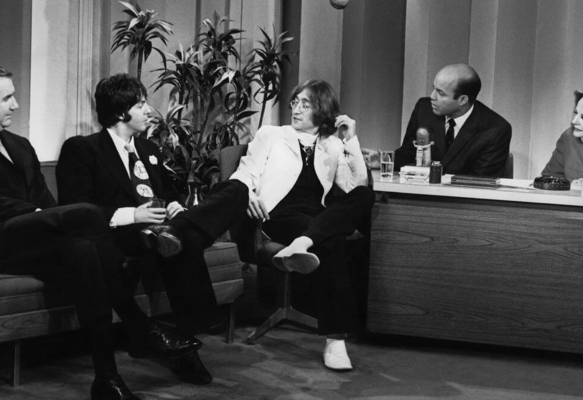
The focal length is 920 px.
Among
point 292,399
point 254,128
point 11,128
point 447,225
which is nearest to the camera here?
point 292,399

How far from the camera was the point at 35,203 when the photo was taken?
11.9 feet

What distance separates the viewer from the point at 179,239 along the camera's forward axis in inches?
134

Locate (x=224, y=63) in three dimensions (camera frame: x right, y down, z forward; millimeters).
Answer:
(-384, -783, 5336)

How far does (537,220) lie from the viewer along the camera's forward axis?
12.3 feet

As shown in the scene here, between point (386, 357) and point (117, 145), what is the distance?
1408 millimetres

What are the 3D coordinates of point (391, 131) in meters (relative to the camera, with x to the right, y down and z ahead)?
(0.61, -0.41, 5.56)

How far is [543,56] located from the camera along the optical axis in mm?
5377

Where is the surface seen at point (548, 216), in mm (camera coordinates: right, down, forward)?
(1046, 66, 3721)

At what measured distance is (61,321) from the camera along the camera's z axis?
3320 mm

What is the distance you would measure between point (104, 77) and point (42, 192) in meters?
1.76

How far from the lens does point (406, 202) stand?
156 inches

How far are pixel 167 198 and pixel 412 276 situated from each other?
3.58 feet

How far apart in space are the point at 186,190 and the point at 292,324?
1370 mm

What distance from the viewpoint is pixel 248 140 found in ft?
18.7

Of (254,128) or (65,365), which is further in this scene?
(254,128)

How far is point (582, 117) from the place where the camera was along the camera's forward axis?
433 cm

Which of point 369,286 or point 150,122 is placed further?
point 150,122

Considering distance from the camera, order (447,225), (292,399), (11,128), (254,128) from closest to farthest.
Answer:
(292,399)
(447,225)
(11,128)
(254,128)

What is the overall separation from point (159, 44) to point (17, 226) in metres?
2.62

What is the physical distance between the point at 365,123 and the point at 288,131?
1411 mm

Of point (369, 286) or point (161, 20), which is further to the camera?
point (161, 20)

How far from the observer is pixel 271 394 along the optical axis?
326cm
